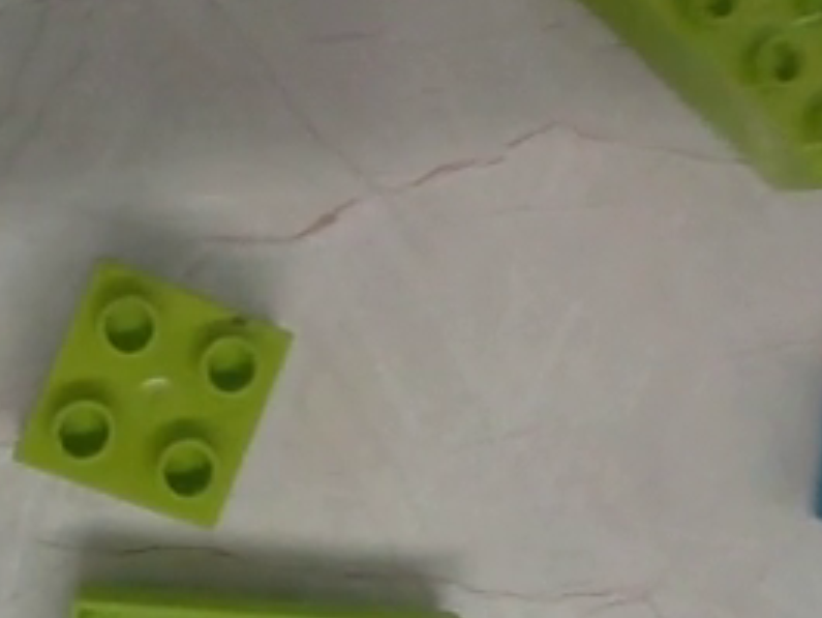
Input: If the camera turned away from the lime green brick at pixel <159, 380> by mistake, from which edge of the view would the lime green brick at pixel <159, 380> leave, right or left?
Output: left
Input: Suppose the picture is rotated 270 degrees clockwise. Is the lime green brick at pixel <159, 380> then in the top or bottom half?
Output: bottom
